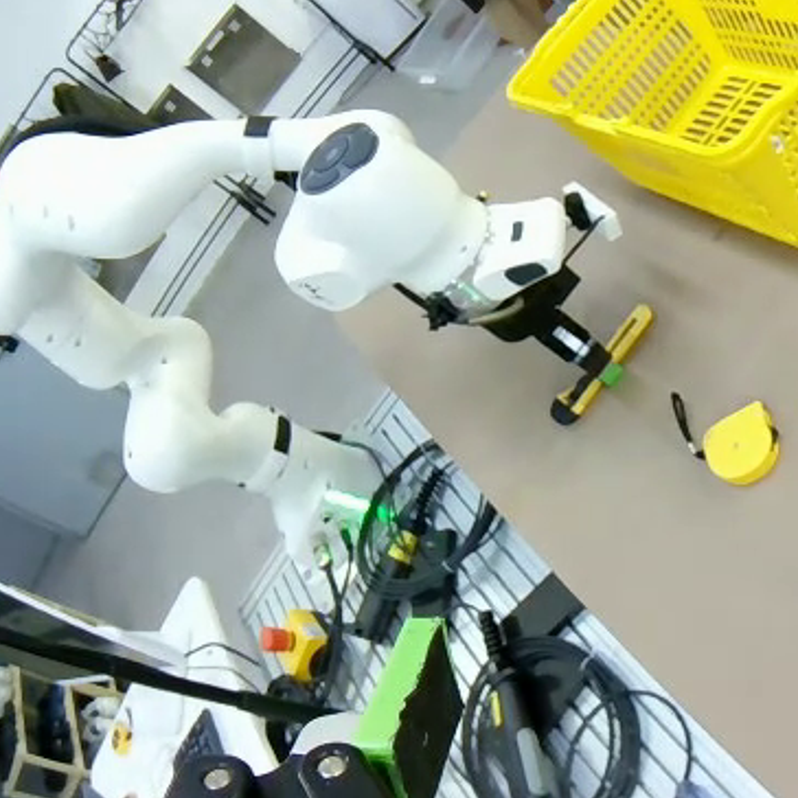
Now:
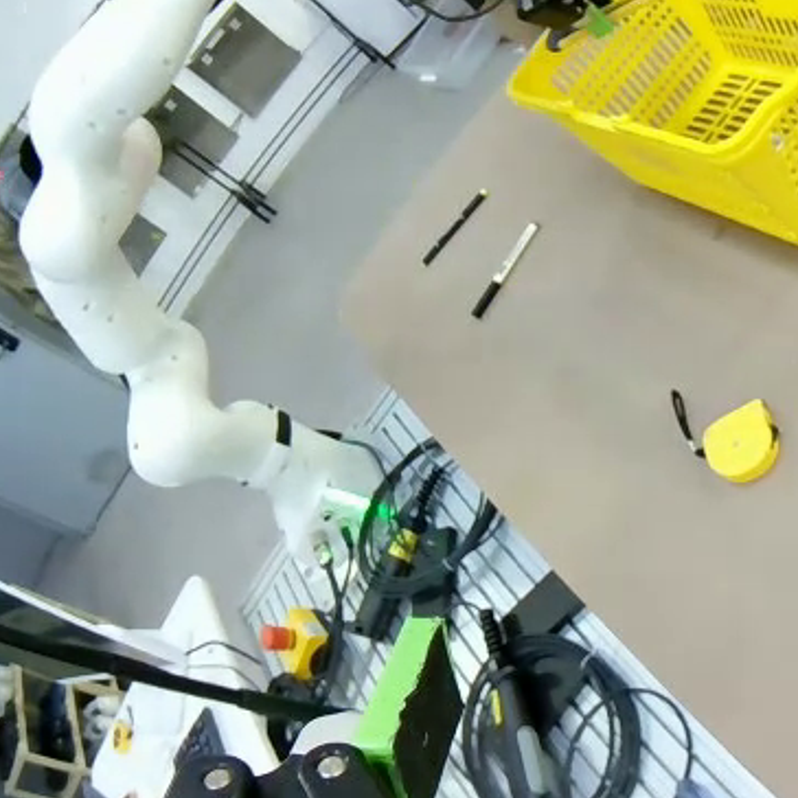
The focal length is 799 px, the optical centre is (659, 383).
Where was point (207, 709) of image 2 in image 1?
[206, 710]
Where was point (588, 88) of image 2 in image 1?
[588, 91]
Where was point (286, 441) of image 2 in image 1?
[284, 447]
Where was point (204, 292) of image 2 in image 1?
[204, 293]
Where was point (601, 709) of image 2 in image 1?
[601, 711]
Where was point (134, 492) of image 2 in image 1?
[133, 494]
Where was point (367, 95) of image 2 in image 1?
[366, 97]
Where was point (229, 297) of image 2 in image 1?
[228, 298]
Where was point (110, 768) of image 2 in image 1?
[109, 769]
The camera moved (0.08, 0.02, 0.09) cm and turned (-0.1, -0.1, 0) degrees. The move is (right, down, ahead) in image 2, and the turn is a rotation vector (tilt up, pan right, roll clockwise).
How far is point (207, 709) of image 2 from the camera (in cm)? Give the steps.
Same point in image 1: (206, 710)
Lens distortion: too large to triangulate
Estimated depth ≈ 100.7 cm
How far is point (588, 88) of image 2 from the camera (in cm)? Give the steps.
Same point in image 1: (588, 91)
Lens distortion: too large to triangulate
Estimated depth ≈ 81.5 cm
